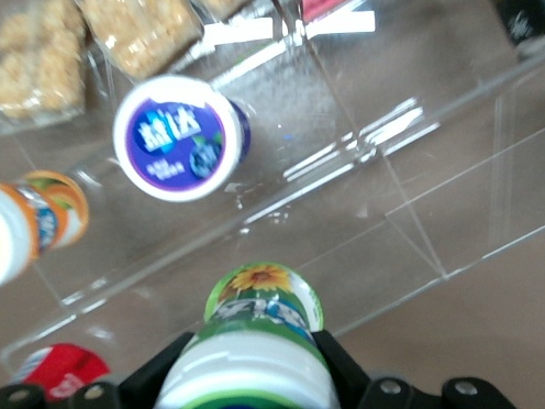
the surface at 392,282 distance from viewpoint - 37 centimeters
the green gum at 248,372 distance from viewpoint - 10 centimeters
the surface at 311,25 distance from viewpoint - 33 centimeters
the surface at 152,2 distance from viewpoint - 30 centimeters
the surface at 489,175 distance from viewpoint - 34 centimeters
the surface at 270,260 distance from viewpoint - 37 centimeters
